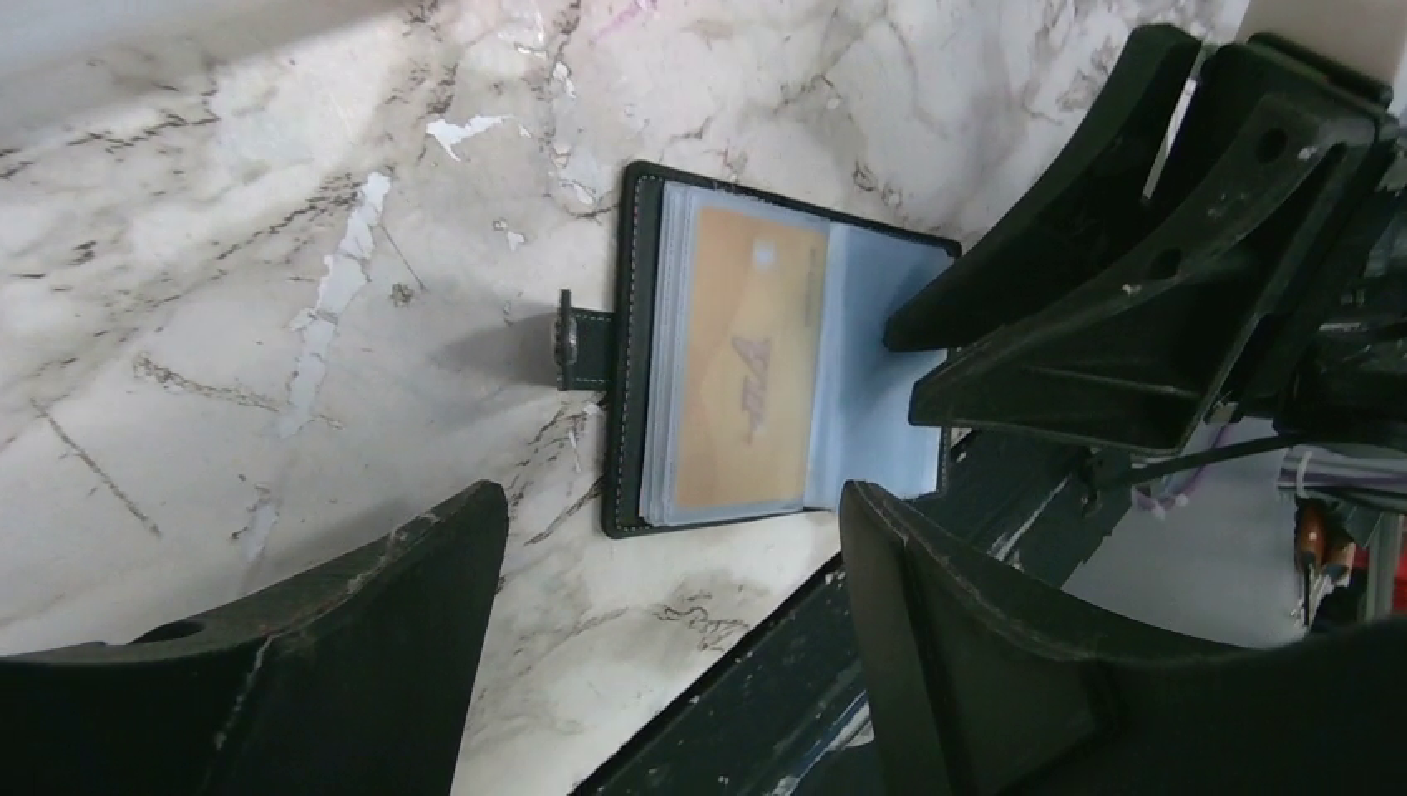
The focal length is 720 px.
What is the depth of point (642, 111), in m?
0.195
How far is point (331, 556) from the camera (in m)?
0.158
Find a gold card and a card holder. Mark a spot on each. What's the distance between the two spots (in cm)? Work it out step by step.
Gold card: at (759, 257), depth ≈ 21.3 cm
Card holder: at (710, 224), depth ≈ 20.4 cm
Offset across the image ≈ 1.6 cm
Depth offset = 21.3 - 20.4 = 0.9 cm
Distance = √(offset across the image² + depth offset²) = √(1.6² + 0.9²) = 1.8 cm
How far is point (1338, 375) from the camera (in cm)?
33.1
